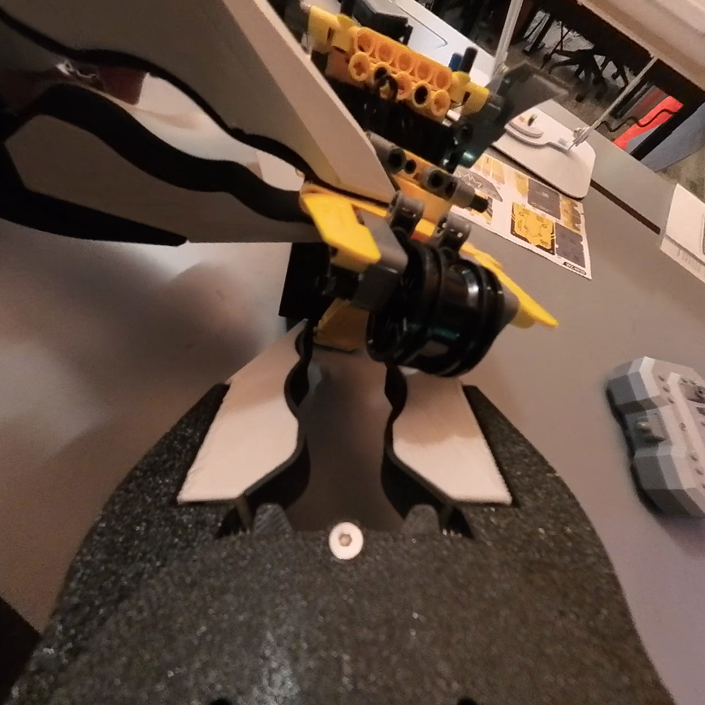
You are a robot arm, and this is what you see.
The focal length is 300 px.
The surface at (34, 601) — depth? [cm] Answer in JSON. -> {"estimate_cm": 11}
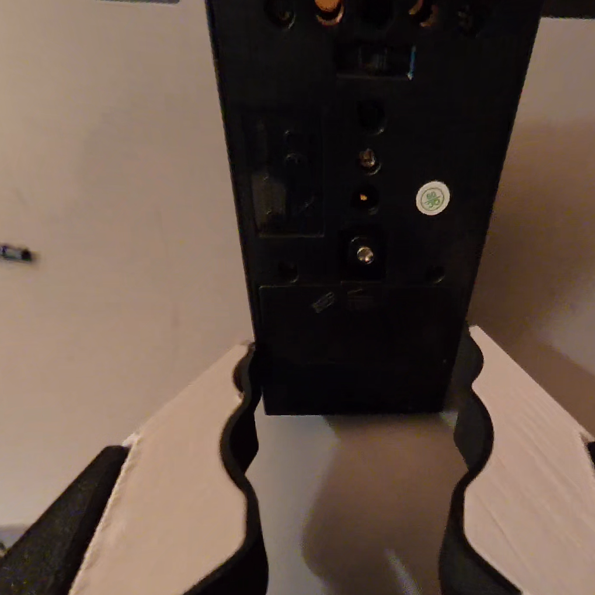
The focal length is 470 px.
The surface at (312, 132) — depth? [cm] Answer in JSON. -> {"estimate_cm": 10}
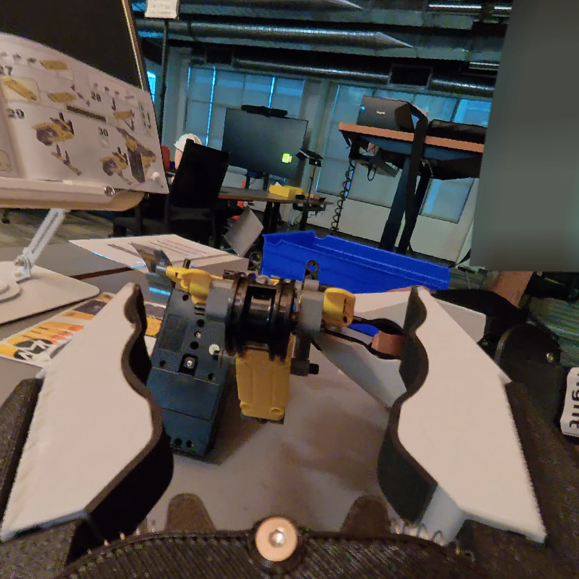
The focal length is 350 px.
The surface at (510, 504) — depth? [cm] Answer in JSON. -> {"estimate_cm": 6}
